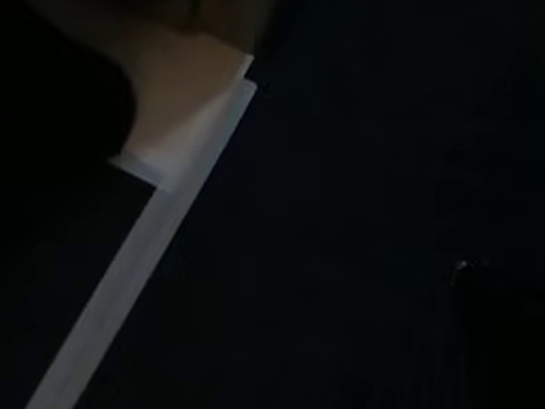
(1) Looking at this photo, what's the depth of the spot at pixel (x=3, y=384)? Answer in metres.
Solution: 0.615
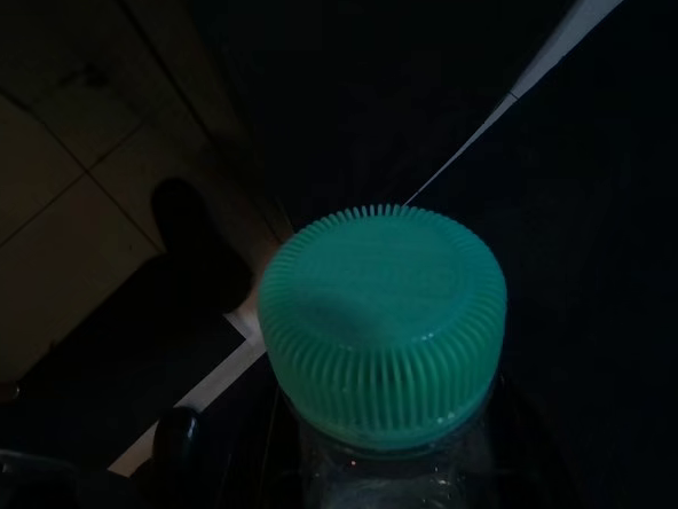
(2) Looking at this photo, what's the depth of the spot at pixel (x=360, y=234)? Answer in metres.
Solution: 0.068
